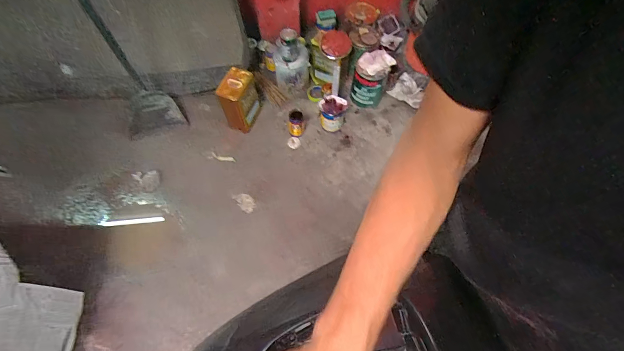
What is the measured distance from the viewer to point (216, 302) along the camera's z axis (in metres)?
1.173

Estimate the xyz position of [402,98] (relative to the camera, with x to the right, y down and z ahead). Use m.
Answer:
(0.438, -0.370, 1.582)

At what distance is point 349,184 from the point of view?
1463 millimetres

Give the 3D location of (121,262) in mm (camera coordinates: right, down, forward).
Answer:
(-676, 308, 1162)

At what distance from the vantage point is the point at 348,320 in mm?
312

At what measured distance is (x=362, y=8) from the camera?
5.036 feet

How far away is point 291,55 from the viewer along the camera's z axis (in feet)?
4.610

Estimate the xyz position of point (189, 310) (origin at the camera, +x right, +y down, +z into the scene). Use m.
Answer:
(-0.428, 0.473, 1.146)

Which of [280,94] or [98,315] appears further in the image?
[280,94]

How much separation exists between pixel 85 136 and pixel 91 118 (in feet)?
0.333

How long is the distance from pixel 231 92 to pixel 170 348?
95.1cm

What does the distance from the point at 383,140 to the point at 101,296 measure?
126.9 cm

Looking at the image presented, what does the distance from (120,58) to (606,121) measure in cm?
144.4

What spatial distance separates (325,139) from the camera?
1.549 metres

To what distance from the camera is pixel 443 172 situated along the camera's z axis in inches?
13.02

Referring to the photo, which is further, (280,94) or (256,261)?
(280,94)

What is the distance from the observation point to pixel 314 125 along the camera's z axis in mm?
1553

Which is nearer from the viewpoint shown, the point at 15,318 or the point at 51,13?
the point at 15,318

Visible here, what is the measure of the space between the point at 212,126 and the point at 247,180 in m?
0.303

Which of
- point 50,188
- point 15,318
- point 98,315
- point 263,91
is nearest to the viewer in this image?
point 15,318

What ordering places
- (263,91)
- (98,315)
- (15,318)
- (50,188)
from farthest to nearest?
(263,91) → (50,188) → (98,315) → (15,318)

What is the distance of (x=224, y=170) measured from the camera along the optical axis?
4.638 feet

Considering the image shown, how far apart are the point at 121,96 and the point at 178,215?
58.6cm
